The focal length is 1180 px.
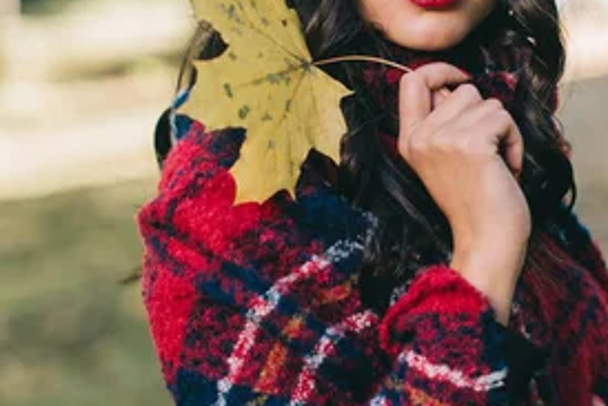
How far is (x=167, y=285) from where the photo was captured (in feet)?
4.73

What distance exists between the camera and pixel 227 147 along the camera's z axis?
1463mm

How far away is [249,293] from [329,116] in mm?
234

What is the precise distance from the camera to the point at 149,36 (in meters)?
27.3

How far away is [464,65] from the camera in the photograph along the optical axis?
1.61 m

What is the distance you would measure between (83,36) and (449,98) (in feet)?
87.6

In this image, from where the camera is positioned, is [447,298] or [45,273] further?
[45,273]

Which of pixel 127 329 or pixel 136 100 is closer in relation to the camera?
pixel 127 329

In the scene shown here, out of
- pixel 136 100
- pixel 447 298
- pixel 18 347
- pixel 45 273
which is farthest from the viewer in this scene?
pixel 136 100

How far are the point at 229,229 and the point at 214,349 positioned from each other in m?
0.14

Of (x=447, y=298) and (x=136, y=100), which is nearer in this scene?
(x=447, y=298)

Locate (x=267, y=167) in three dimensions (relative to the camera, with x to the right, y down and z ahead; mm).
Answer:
(-42, -41, 1379)

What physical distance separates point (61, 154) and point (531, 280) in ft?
41.9

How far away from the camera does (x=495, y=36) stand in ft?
5.40

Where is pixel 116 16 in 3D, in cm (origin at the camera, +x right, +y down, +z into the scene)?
(-493, -493, 3154)

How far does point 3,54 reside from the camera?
20.0 metres

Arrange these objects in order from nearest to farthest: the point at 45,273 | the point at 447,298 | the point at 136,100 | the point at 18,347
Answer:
the point at 447,298 < the point at 18,347 < the point at 45,273 < the point at 136,100

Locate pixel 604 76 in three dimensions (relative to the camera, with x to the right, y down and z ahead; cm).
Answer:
(444, -187, 1719)

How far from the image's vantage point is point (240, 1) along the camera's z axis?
1.44 m

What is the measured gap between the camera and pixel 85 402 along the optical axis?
639 cm

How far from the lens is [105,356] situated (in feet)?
23.3

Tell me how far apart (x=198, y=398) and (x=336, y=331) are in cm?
18

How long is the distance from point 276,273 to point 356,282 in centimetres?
11
